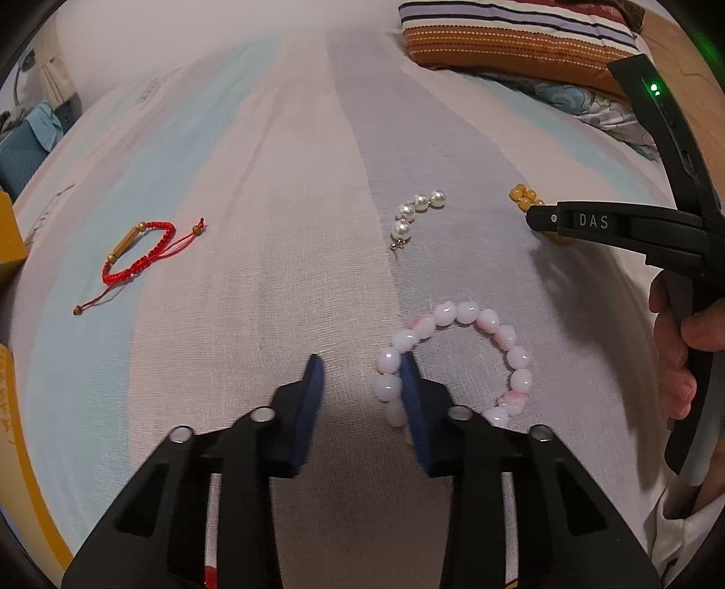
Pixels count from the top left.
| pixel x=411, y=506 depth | 8.7 centimetres |
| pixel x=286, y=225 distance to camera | 15.9 centimetres |
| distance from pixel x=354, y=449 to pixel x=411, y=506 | 3.4 centimetres |
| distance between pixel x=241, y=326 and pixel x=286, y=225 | 6.8 centimetres |
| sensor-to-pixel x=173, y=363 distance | 11.3 centimetres |
